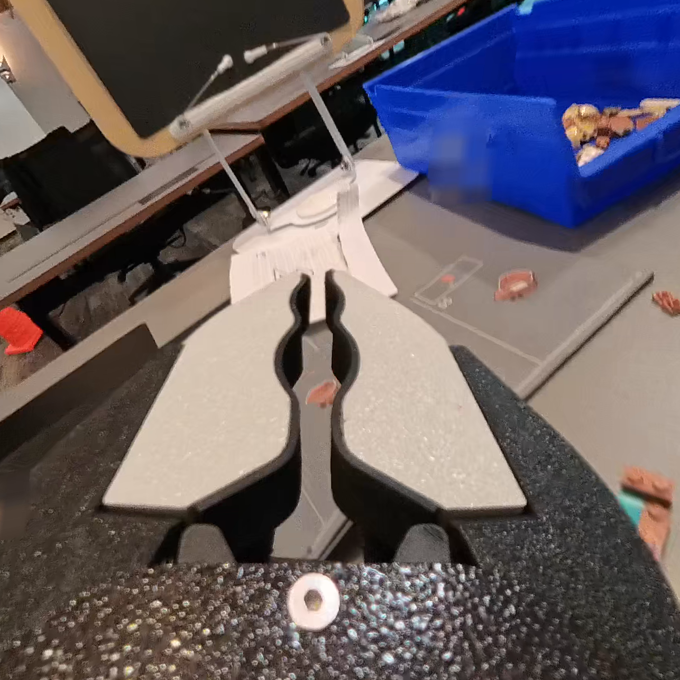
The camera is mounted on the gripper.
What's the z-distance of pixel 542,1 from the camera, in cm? approximately 44.9 centimetres
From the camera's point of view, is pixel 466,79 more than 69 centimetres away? no
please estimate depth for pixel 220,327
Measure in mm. approximately 99 millimetres
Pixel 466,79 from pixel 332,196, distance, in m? approximately 0.212 metres
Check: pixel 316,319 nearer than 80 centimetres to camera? yes
